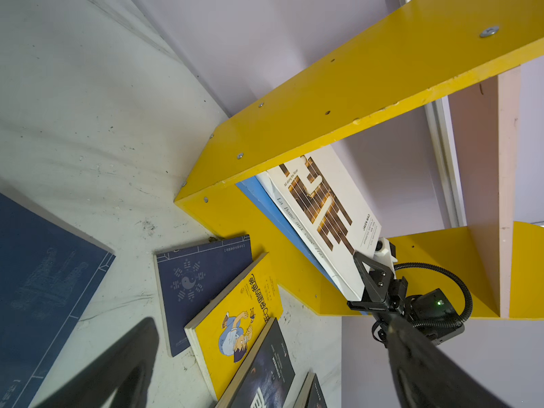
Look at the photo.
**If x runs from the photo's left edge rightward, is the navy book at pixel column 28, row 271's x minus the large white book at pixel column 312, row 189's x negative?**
yes

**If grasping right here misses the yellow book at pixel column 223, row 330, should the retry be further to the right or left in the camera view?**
left

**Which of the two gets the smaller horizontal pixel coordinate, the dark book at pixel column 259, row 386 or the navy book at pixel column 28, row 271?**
the navy book

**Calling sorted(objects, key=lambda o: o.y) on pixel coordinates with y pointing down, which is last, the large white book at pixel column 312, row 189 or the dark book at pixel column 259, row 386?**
the dark book

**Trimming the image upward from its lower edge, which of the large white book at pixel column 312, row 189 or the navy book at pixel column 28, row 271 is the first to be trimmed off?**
the navy book

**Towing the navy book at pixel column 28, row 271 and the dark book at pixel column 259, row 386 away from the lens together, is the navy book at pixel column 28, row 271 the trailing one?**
yes

